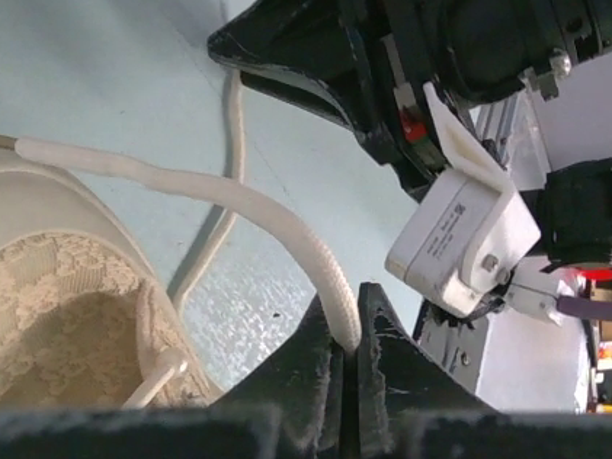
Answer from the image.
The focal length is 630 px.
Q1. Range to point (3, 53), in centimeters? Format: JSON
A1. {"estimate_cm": 22.1}

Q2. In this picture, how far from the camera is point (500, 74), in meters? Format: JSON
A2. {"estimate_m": 0.231}

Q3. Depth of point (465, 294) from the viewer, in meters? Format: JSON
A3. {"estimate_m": 0.203}

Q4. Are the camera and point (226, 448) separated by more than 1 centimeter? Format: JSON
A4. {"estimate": true}

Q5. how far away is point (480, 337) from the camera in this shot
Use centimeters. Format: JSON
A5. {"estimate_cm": 57.7}

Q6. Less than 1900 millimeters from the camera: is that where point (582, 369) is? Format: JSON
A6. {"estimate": true}

